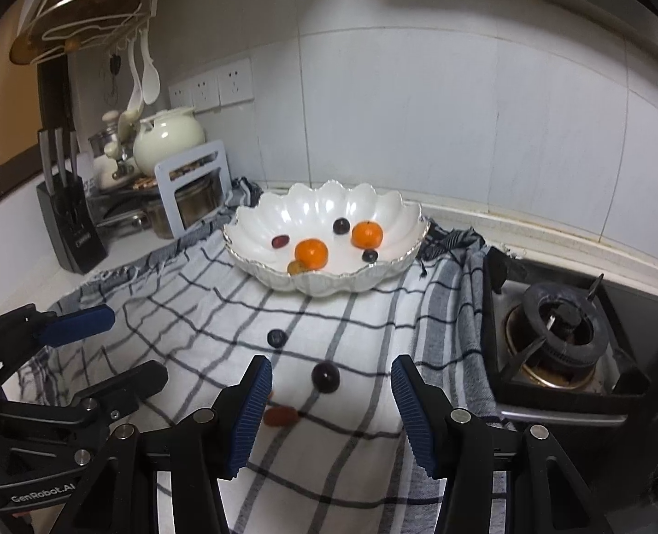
- how far away is the point at column 527, row 469 from the camera in this shot
- 1.7 inches or so.
- Is it the point at column 245, row 444 or the point at column 381, row 355 that's farther from the camera?
- The point at column 381, row 355, it's more distant.
- Along the viewing direction, how far away is the point at column 305, row 514?
- Close to 5.7 inches.
- Guess how far the point at column 473, row 159 is from the lens.
- Approximately 15.9 inches.
- In three-dimensional space, how far apart are the point at column 376, row 225 and the point at column 381, row 355?
- Estimated: 8.2 inches.
